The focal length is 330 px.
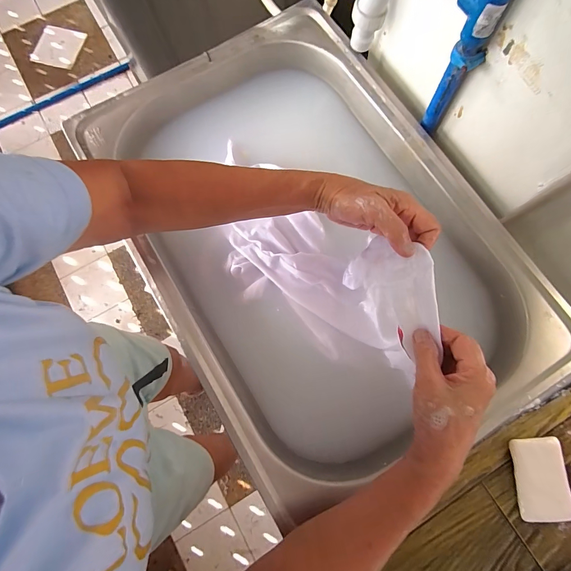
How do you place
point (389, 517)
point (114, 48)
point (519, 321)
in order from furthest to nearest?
point (114, 48)
point (519, 321)
point (389, 517)

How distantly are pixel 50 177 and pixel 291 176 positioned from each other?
0.657 feet

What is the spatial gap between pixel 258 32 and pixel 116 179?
1.088ft

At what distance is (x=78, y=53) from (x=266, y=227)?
1.609m

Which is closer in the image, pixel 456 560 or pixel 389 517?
pixel 389 517

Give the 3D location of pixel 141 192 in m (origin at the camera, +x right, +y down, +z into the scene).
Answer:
(-0.138, -0.090, 0.322)

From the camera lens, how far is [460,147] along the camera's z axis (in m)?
0.424

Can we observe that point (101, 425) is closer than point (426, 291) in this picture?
Yes

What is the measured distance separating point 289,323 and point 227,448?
601 mm

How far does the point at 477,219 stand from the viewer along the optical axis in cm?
40.3

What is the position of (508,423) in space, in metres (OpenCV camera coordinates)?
(0.240, 0.148, 0.349)

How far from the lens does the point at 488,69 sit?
0.330m

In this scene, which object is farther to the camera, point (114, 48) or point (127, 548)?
point (114, 48)

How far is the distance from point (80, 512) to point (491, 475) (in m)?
0.370

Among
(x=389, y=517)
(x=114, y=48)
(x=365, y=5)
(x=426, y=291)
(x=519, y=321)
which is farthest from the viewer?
(x=114, y=48)

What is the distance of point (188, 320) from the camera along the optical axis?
0.394 m

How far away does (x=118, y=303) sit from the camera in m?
1.244

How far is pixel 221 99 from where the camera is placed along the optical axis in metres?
0.503

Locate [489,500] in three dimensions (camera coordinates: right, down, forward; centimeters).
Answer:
(21.0, 22.0, 33.7)

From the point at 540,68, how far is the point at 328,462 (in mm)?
459

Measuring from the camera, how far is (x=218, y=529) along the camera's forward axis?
3.506 feet

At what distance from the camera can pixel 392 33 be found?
441 millimetres

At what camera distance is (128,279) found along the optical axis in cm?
125.5
